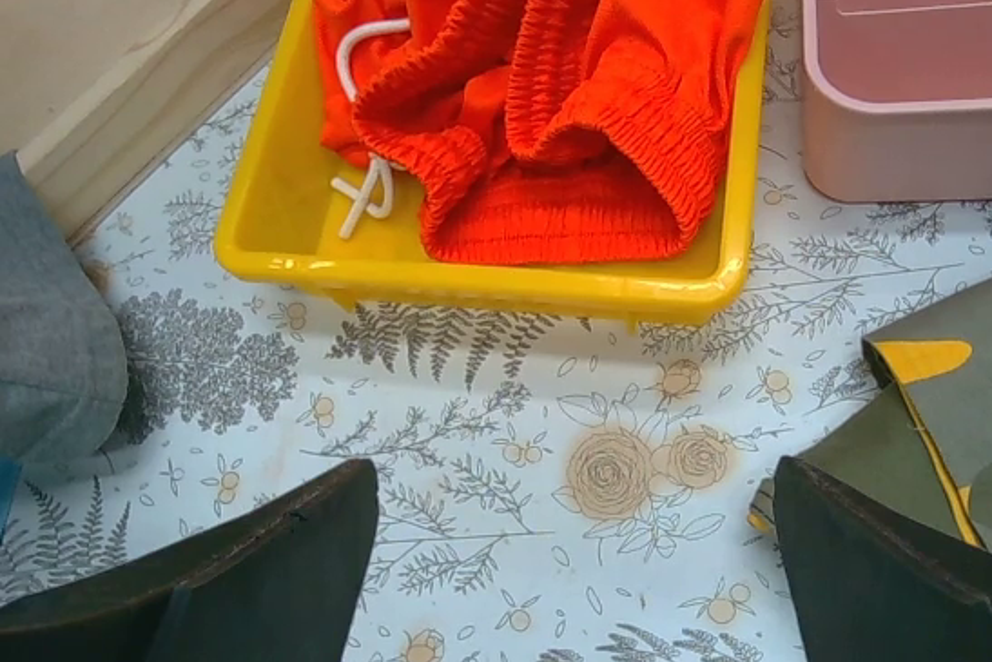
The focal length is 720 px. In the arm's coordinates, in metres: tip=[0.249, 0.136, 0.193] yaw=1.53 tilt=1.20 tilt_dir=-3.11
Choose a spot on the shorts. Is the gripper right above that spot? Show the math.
Shorts: at (544, 106)
Going straight down, the gripper lands at: (654, 556)
Gap right in the image ≈ -0.042 m
Gap up in the image ≈ 0.208 m
Image right, in the arm's axes = (cos(yaw), sin(yaw)) = (cos(1.53), sin(1.53)) = (0.041, 0.999)
Image up, in the arm's axes = (-sin(yaw), cos(yaw)) = (-0.999, 0.041)
Move = gap right × image right + gap up × image up = -0.042 × (0.041, 0.999) + 0.208 × (-0.999, 0.041) = (-0.210, -0.033) m
New position = tip + move = (0.249, 0.136) + (-0.210, -0.033) = (0.039, 0.103) m
Length of the move = √((-0.210)² + (-0.033)²) = 0.213 m
Lined up (within 0.02 m)? 0.213 ≥ 0.02, so no
